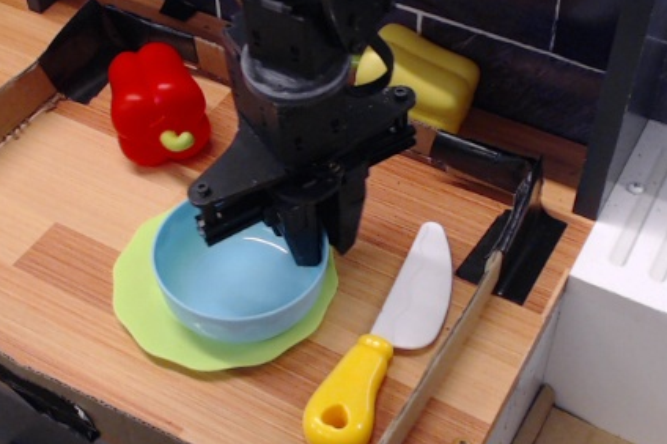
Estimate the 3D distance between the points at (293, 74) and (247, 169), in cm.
5.2
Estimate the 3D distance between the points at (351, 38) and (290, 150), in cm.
5.5
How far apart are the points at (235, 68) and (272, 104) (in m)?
0.031
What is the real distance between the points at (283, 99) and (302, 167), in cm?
4.3
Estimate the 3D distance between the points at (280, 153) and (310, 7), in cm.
7.4
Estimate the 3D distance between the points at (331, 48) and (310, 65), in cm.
1.2
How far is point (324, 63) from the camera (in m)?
0.335
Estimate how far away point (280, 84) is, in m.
0.337
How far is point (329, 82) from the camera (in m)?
0.336
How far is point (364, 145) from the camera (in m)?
0.401
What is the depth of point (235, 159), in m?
0.376
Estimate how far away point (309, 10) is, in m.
0.310
